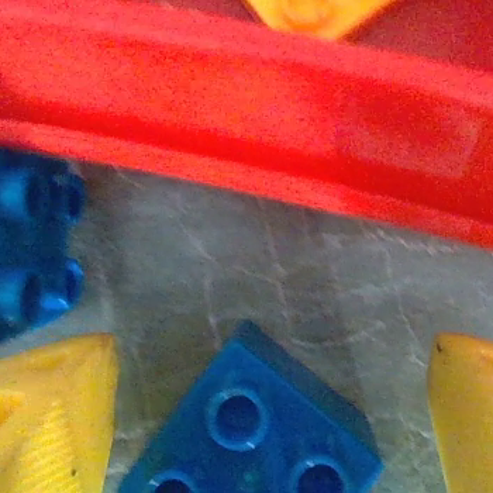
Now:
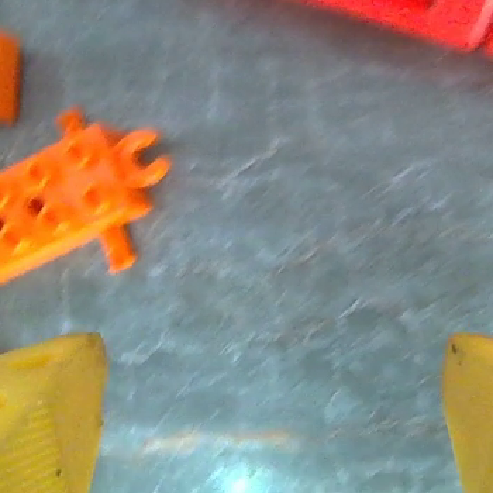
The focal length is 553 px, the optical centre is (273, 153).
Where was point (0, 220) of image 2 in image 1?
out of view
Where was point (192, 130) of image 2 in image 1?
hidden
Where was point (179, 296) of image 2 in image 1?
out of view
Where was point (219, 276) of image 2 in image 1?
out of view
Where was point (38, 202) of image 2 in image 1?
out of view
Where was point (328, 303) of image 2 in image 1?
out of view
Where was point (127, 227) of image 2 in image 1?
out of view
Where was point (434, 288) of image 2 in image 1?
out of view
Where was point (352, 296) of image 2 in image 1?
out of view
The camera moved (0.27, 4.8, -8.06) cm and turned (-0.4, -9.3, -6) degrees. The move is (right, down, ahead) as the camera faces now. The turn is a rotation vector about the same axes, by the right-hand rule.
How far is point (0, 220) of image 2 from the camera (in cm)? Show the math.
Same point in image 1: out of view, so can't triangulate
Depth by eye ≈ 19.1 cm
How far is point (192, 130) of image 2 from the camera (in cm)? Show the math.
Same point in image 1: hidden, so can't triangulate
Depth by eye ≈ 19.6 cm
